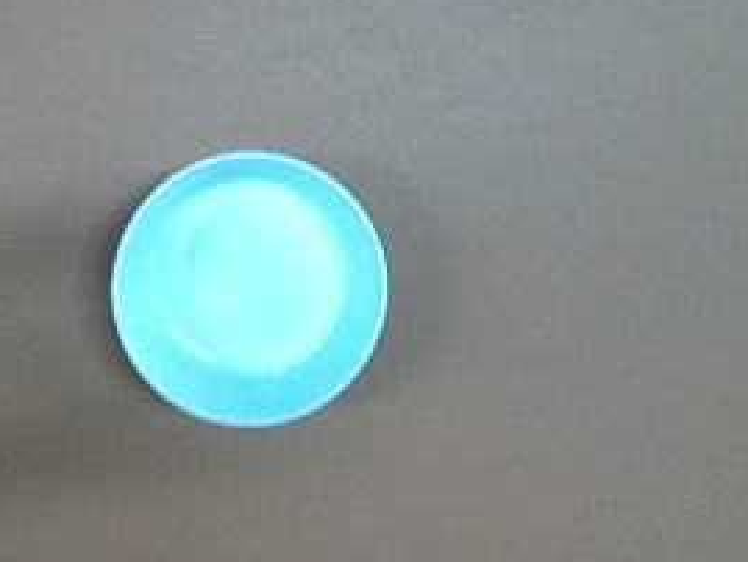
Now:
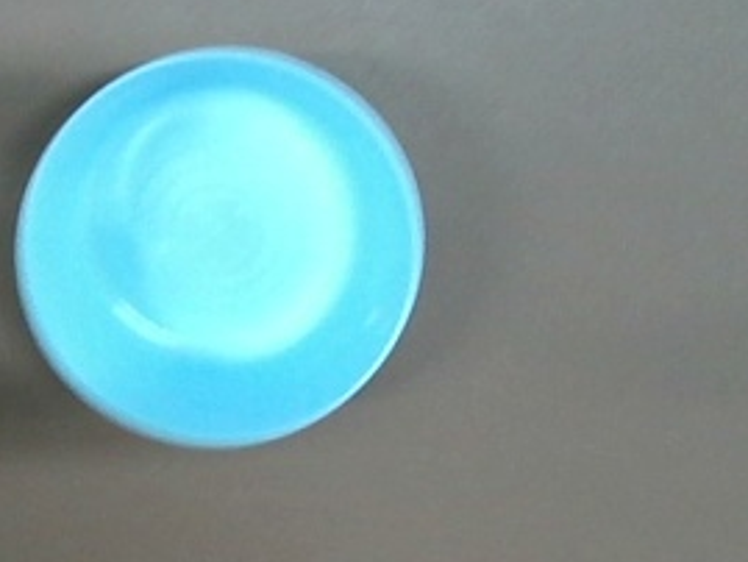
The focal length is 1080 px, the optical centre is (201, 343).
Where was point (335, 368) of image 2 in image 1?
[332, 374]
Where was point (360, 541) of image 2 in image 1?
[358, 513]
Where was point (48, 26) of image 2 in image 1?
[126, 140]
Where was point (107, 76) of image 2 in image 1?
[167, 174]
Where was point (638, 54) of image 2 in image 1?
[540, 150]
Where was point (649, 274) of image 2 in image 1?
[561, 306]
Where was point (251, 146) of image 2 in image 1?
[269, 220]
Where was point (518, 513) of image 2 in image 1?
[476, 489]
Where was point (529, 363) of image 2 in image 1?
[477, 374]
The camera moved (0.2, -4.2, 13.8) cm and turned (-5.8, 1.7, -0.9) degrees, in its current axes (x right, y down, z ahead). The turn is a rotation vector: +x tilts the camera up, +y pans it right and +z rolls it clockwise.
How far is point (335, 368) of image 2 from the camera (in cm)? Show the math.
Match in image 1: (332, 374)
Lens distortion: small
With the camera's turn undone = (332, 374) rotated by (5.8, -1.7, 0.9) degrees = (300, 266)
Disparity in y = 266 − 368 = -102 px
Pixels from centre = 266 − 343 = -77 px
Depth = (focal length × move down − pixels from centre × move ahead) ÷ disparity = (1080 × (-4.2) − (-77) × 13.8) ÷ (-102) = (-4536 − (-1062.6)) ÷ (-102) = -3473.4 ÷ (-102) = 34.1 cm
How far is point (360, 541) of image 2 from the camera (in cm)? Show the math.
Match in image 1: (358, 513)
Lens distortion: small
With the camera's turn undone = (358, 513) rotated by (5.8, -1.7, 0.9) degrees = (322, 404)
Disparity in y = 404 − 541 = -137 px
Pixels from centre = 404 − 343 = 61 px
Depth = (focal length × move down − pixels from centre × move ahead) ÷ disparity = (1080 × (-4.2) − 61 × 13.8) ÷ (-137) = (-4536 − 841.8) ÷ (-137) = -5377.8 ÷ (-137) = 39.3 cm
